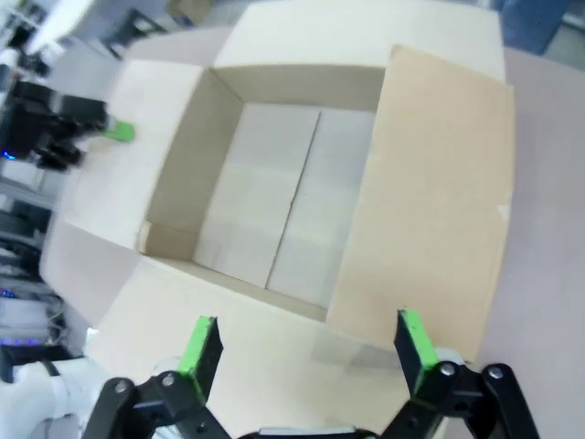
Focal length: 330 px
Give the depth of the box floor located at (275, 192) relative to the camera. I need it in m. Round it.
0.41
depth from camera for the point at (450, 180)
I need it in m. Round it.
0.23
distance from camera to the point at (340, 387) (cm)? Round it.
24
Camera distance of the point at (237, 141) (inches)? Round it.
18
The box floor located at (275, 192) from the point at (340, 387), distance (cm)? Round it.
25
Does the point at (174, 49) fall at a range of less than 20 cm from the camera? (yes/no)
no
